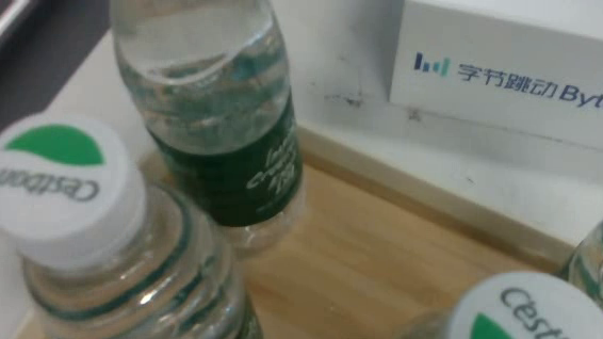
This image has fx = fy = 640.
[request] If the arm reached for the image centre instead of the green leaf located at (58,143), which way would it be off from the green leaf located at (58,143), right or left?
[reply] right
[request] If you swept your gaze across the photo from one side edge to the other, which edge, right or left, should you start from to reach the cap located at (71,183) as late as possible?
[reply] right
